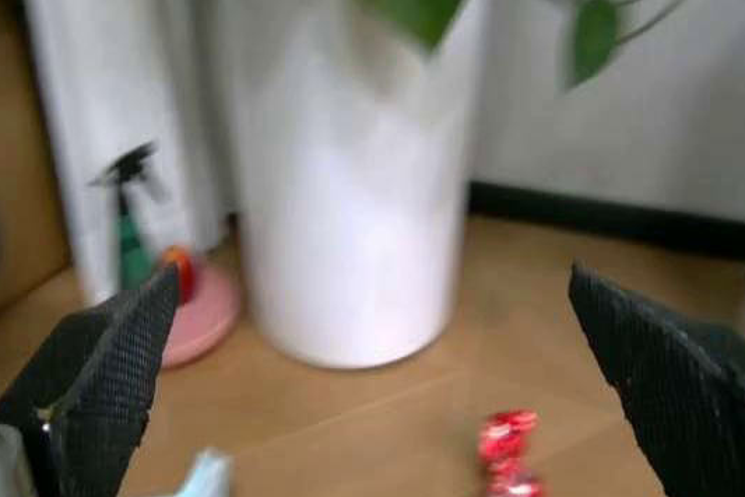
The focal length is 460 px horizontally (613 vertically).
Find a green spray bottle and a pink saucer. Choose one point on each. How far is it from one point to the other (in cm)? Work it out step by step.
Green spray bottle: pixel (136, 263), depth ≈ 70.3 cm
Pink saucer: pixel (204, 322), depth ≈ 74.9 cm
Difference in the image plane ≈ 11.9 cm
Depth difference = 74.9 − 70.3 = 4.6 cm
Distance = √(difference in the image plane² + depth difference²) = √(11.9² + 4.6²) = 12.8 cm
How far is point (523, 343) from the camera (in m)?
0.702
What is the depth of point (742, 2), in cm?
73.9
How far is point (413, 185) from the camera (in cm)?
57.6
